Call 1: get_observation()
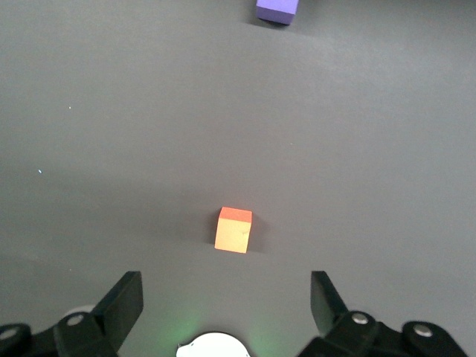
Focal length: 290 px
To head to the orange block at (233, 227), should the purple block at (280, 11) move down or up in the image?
down
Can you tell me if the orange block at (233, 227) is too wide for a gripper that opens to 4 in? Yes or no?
no
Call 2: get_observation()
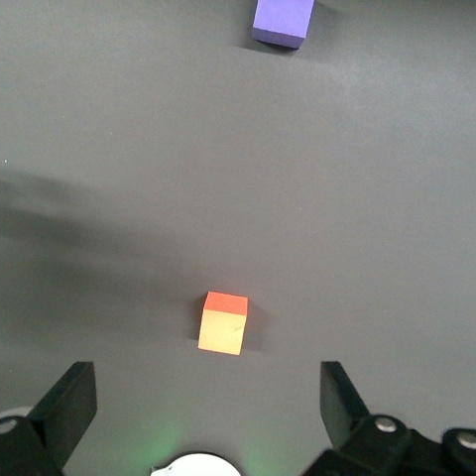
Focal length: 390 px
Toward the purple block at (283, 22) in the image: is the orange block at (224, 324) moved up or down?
up
